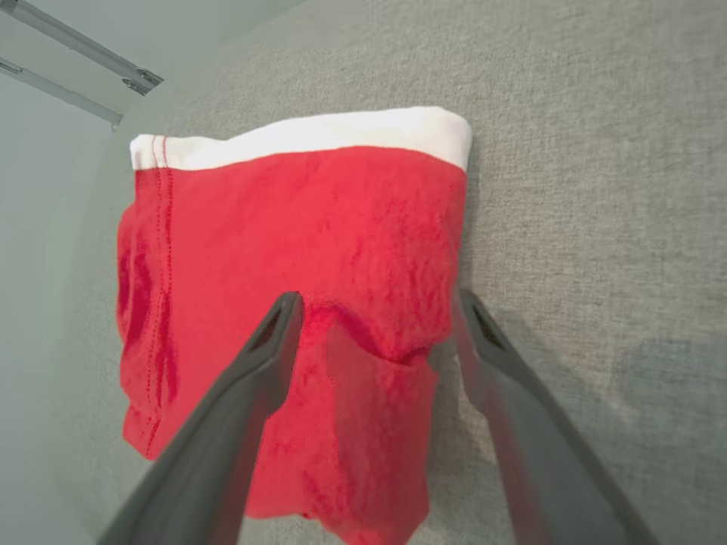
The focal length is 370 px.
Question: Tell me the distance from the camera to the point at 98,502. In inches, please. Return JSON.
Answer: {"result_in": 11.3}

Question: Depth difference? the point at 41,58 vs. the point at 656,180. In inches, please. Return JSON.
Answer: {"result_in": 25.8}

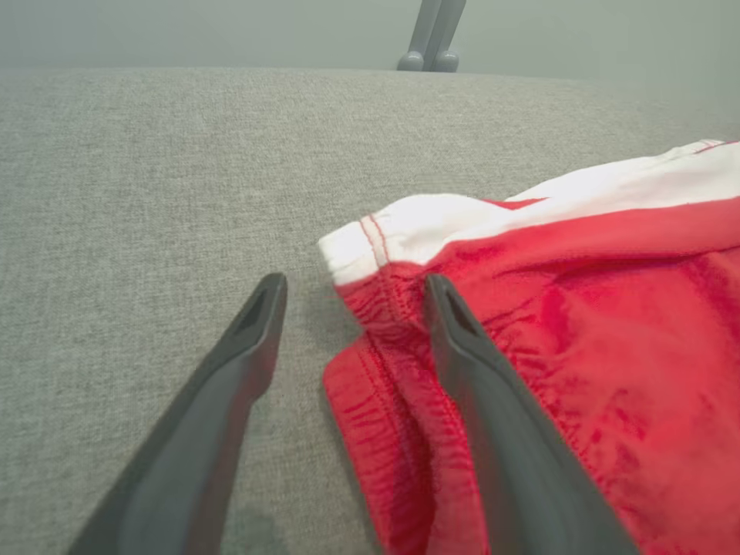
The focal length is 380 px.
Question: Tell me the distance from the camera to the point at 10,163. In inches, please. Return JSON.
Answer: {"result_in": 5.8}

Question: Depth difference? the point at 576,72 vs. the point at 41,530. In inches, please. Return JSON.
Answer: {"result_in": 23.3}

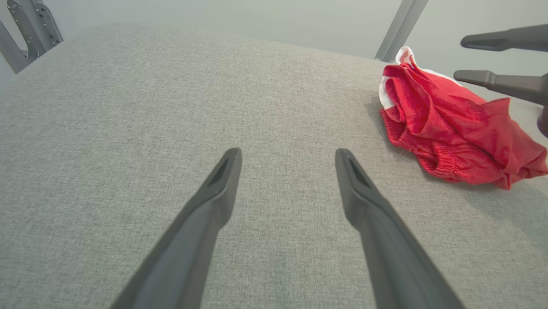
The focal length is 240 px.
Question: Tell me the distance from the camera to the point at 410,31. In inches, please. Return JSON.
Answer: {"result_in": 25.4}

